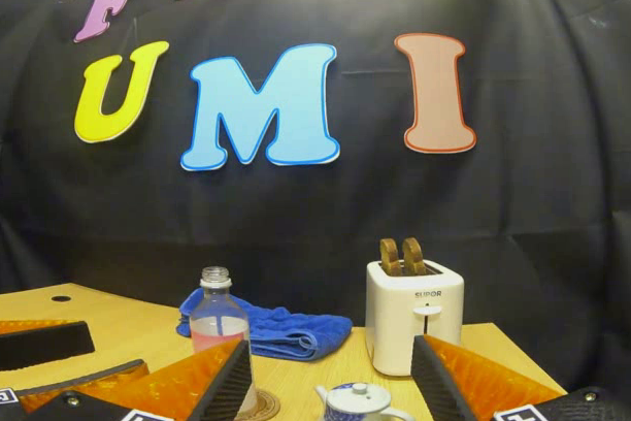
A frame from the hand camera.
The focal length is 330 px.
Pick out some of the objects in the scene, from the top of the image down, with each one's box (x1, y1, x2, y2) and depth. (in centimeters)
colorful letter cutout: [394, 33, 476, 154]; 64.0 cm
colorful letter cutout: [74, 41, 169, 143]; 69.2 cm
colorful letter cutout: [180, 43, 340, 171]; 65.3 cm
white toaster: [365, 259, 464, 377]; 39.4 cm
clear plastic bottle: [190, 266, 257, 413]; 27.9 cm
blue towel: [176, 289, 353, 361]; 51.2 cm

